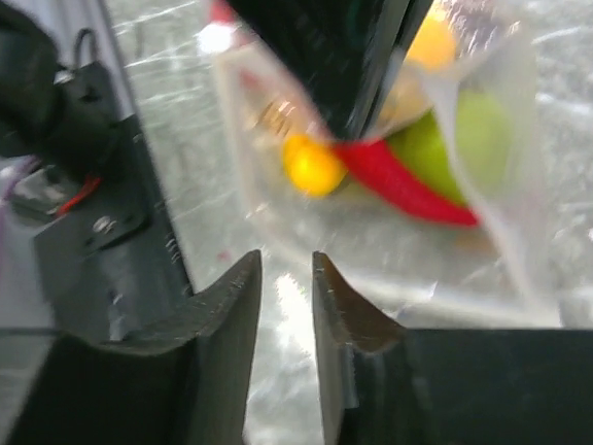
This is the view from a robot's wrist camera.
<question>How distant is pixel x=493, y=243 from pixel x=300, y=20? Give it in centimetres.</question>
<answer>20.1 centimetres</answer>
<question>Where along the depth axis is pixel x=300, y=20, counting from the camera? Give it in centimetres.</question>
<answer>12.1 centimetres</answer>
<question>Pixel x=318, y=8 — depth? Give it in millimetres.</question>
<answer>114 millimetres</answer>
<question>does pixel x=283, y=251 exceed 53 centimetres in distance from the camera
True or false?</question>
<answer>False</answer>
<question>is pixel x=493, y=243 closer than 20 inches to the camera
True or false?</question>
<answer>True</answer>
